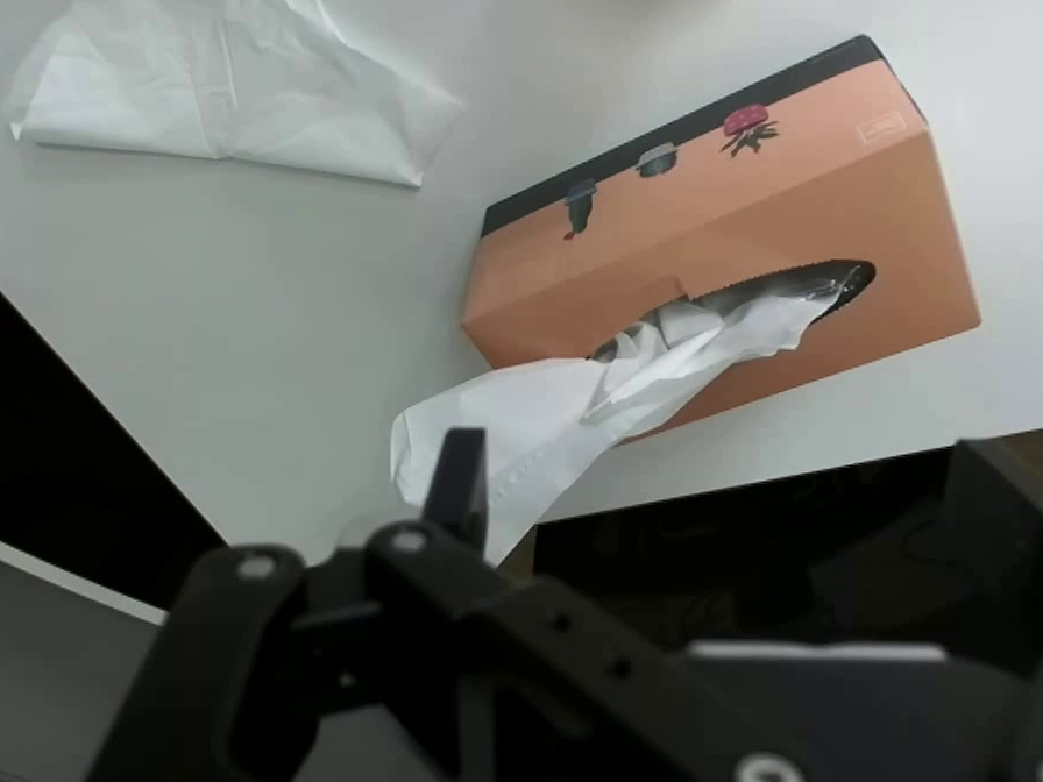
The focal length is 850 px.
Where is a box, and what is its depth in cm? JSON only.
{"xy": [785, 180], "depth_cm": 37.9}
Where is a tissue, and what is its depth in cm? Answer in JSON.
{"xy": [196, 62], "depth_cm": 47.5}
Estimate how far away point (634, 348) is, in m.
0.425
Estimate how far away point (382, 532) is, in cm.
11.6
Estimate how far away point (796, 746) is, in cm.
7.3
